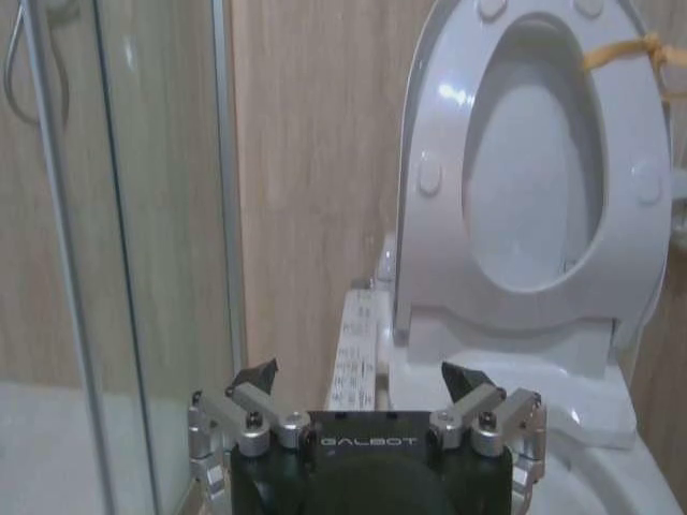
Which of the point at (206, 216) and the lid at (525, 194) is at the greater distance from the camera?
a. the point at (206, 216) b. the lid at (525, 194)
a. the point at (206, 216)
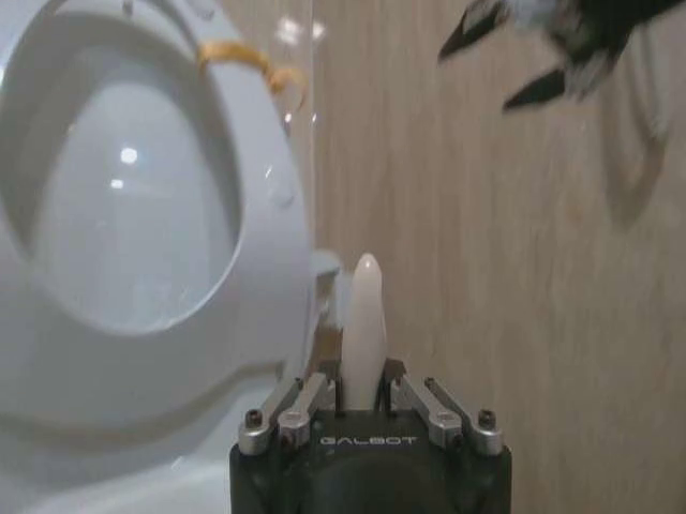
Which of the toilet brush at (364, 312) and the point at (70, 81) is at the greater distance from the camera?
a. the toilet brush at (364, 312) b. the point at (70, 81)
b. the point at (70, 81)
